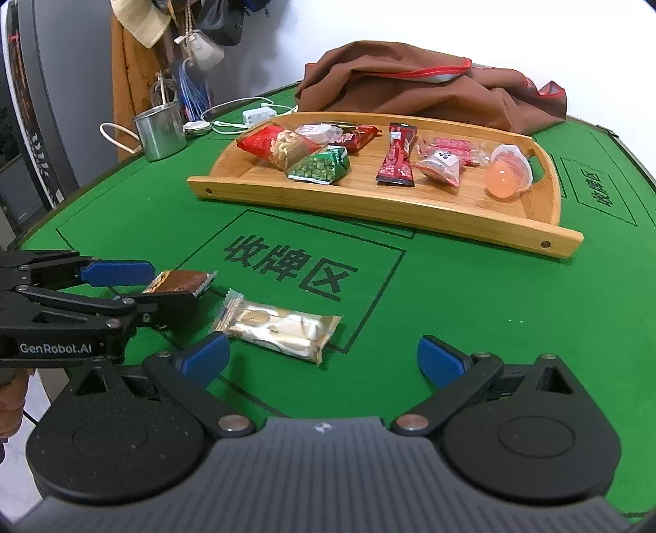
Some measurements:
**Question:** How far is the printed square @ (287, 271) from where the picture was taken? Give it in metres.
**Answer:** The depth is 0.218 metres.

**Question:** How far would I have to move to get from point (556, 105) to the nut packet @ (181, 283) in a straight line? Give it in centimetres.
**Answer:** About 80.2 centimetres, straight-line.

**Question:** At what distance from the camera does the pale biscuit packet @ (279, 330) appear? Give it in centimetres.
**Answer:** About 16.1 centimetres from the camera.

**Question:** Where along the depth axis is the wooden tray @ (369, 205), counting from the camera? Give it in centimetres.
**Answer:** I'd estimate 23.6 centimetres.

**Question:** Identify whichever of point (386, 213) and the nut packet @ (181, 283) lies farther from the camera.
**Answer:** Point (386, 213) is deeper.

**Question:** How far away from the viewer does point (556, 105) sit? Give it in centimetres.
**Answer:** Point (556, 105) sits about 48.9 centimetres away.

